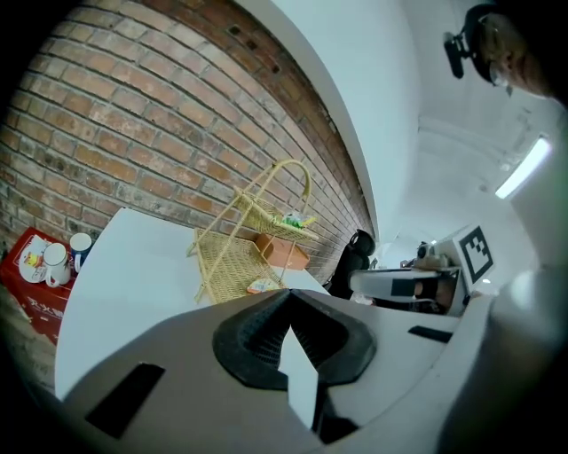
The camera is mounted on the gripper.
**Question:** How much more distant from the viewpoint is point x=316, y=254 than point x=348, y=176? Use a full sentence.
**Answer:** Taking point x=348, y=176 as the reference, point x=316, y=254 is farther away by 283 mm.

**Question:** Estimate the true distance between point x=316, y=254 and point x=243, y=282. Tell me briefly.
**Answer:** From point x=316, y=254 to point x=243, y=282 it is 881 mm.

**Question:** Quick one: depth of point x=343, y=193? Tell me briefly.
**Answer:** The camera depth at point x=343, y=193 is 893 mm.

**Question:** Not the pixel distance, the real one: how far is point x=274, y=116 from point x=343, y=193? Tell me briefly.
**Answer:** Between point x=274, y=116 and point x=343, y=193, the distance is 687 mm.

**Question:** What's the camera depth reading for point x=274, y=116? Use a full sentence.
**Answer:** The estimated depth of point x=274, y=116 from the camera is 393 mm.

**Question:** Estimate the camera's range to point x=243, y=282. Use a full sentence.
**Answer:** The estimated depth of point x=243, y=282 from the camera is 325 mm.

